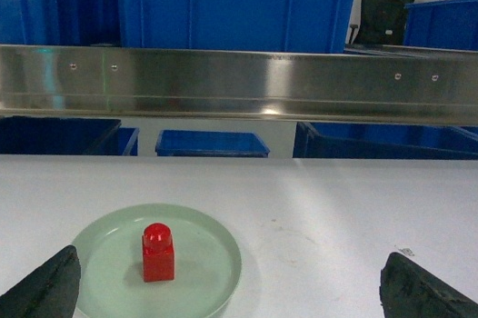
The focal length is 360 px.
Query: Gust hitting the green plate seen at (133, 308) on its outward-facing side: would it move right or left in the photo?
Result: right
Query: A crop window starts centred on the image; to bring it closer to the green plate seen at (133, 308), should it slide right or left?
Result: left
